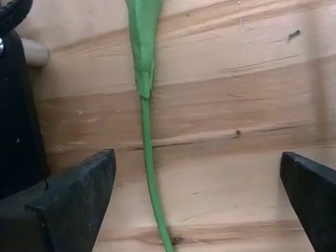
tool-frame planar fingertip move to the thin green stem at column 148, row 164 - 25 millimetres left, 6 millimetres down.
forward distance from the fingertips along the approach axis to the thin green stem at column 148, row 164 - 9 millimetres.
